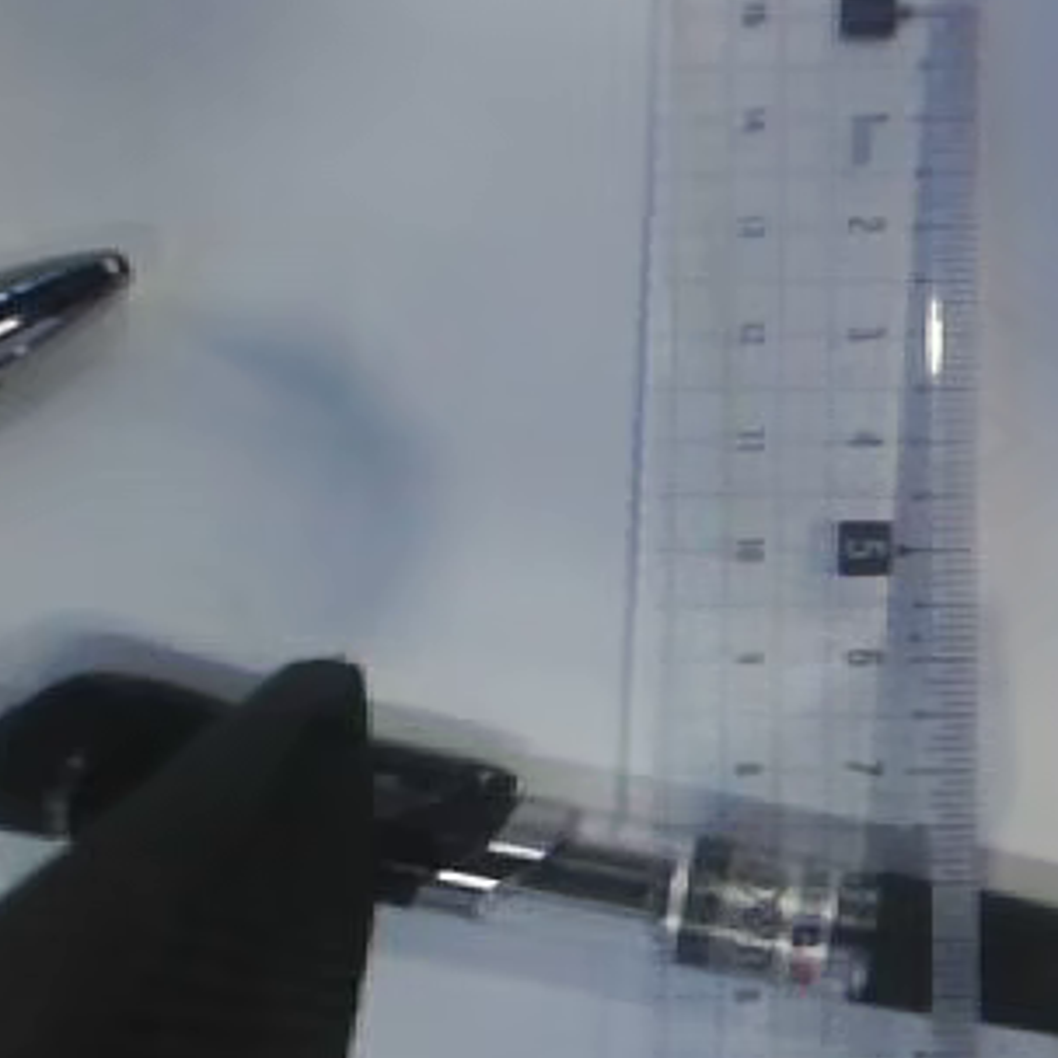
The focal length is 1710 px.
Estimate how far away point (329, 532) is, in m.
0.165
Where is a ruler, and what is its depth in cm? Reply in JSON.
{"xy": [801, 672], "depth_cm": 16.3}
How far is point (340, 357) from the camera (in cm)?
16.3
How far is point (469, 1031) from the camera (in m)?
0.168
